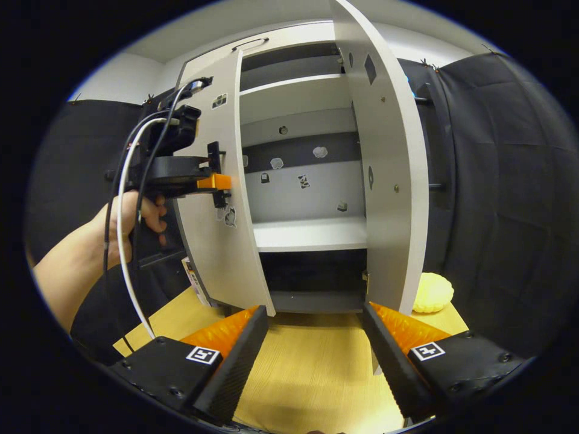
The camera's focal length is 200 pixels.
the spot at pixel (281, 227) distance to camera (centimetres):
61.7
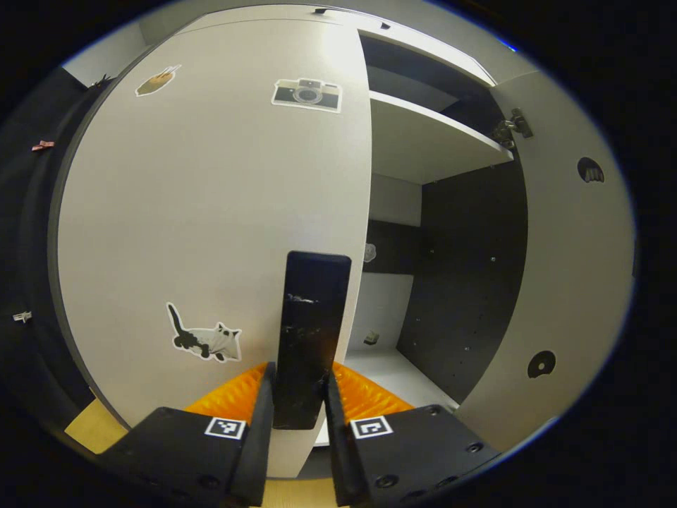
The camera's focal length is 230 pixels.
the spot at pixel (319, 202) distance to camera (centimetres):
13.7
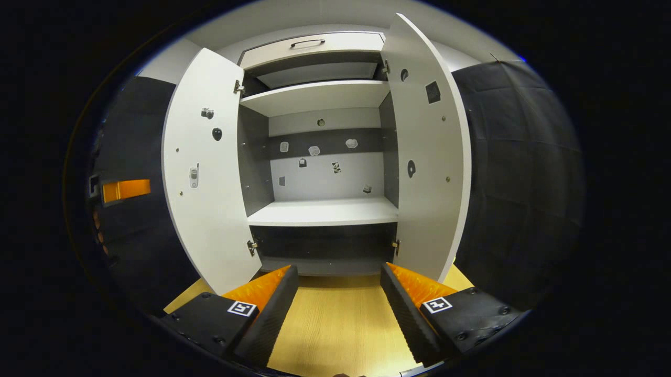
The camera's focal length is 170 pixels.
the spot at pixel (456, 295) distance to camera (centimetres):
6.0
